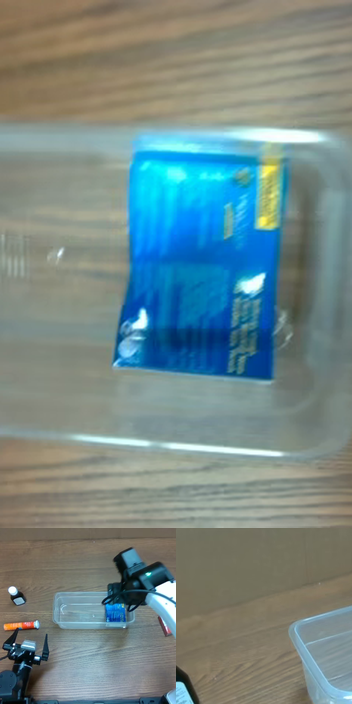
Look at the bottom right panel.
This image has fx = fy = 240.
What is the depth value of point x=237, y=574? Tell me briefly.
About 0.588 metres.
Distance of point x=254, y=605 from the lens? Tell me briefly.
About 0.587 metres from the camera.
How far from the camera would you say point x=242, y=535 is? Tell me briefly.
Approximately 0.553 metres.
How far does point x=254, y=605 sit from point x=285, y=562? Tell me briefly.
approx 0.130 metres
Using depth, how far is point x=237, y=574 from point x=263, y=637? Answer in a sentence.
The distance is about 0.200 metres.
